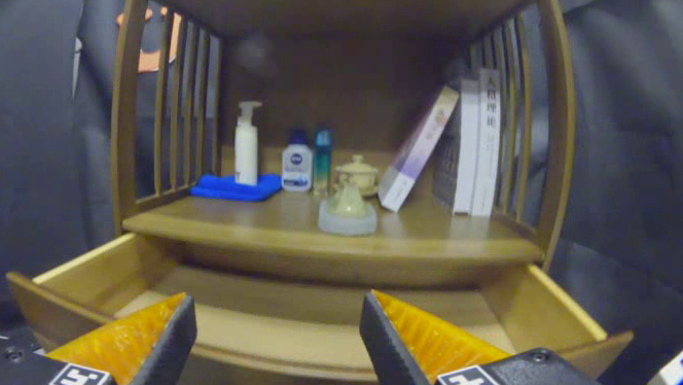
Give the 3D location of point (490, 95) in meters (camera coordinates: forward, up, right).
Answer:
(0.463, 0.167, 0.240)

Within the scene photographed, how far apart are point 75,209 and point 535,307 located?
1.23m

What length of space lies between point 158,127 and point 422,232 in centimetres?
40.7

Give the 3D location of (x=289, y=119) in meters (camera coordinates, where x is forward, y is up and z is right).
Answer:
(0.648, 0.167, -0.102)

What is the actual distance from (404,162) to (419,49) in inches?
11.35

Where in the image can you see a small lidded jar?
(358,178)

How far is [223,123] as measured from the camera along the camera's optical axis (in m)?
0.65

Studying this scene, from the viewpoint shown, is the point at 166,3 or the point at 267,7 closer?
the point at 166,3

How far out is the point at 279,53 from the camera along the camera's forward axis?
61.4 cm

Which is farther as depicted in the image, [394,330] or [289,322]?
[289,322]

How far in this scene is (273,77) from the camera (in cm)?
62.7

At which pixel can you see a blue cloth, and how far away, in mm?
[236, 186], 534 mm

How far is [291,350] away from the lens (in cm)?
31.1

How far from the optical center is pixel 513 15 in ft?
1.23

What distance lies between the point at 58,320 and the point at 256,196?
1.273 ft

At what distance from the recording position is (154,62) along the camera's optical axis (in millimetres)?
879

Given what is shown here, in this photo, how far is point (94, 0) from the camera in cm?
76.9

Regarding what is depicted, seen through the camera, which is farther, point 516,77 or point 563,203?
point 516,77

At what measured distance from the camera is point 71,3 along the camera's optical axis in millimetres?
687
